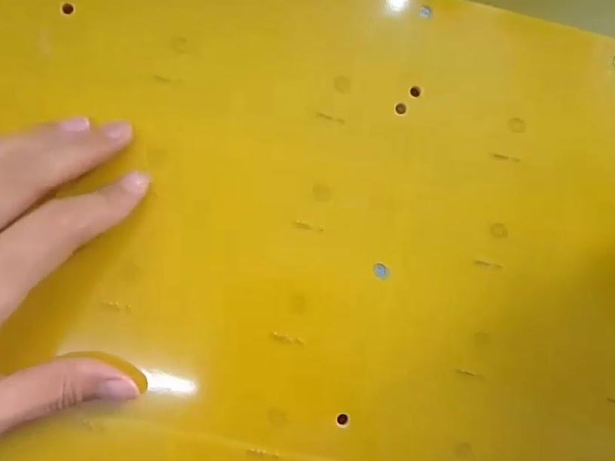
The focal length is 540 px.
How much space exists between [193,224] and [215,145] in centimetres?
3.5

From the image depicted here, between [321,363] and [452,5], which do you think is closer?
[321,363]

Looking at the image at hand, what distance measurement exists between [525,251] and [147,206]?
6.44 inches

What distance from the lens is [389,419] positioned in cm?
22.4

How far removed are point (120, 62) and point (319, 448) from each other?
0.591 ft

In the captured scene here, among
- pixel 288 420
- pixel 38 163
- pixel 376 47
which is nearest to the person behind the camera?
pixel 38 163

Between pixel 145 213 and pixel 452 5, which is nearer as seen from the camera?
pixel 145 213

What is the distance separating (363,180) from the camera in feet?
0.771

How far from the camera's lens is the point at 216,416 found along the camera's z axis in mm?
217

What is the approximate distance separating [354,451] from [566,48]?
20.5 cm

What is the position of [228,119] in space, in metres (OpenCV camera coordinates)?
(-0.034, -0.046, 0.234)

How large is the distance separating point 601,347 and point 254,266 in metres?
0.158

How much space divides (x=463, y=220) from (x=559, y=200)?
0.045m

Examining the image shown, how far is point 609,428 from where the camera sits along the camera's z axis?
235 mm

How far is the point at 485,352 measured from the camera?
9.18 inches

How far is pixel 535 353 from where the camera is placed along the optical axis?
238 millimetres

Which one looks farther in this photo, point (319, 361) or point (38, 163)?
point (319, 361)

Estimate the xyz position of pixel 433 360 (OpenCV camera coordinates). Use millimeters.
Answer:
(53, 56, 228)

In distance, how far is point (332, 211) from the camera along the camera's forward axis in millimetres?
231

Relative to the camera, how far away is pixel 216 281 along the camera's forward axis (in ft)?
0.741

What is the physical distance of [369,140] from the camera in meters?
0.238

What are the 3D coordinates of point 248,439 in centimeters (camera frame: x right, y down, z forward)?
(-2.4, 8.7, 21.7)

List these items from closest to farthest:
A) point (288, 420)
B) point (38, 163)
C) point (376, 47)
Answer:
point (38, 163) < point (288, 420) < point (376, 47)
